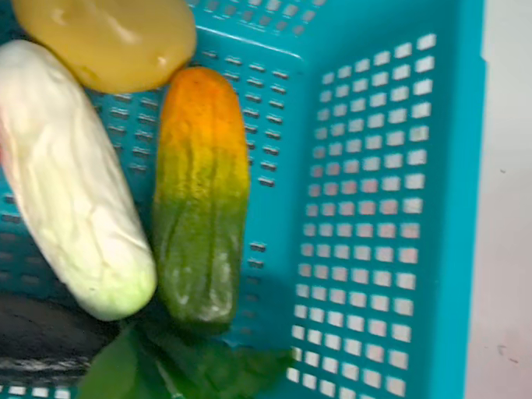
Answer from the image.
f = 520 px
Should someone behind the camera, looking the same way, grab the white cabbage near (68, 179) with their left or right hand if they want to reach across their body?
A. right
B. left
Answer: A
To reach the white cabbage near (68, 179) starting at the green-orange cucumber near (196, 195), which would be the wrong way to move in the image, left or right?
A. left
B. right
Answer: B
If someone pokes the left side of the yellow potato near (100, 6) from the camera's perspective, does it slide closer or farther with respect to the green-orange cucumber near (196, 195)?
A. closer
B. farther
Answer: A
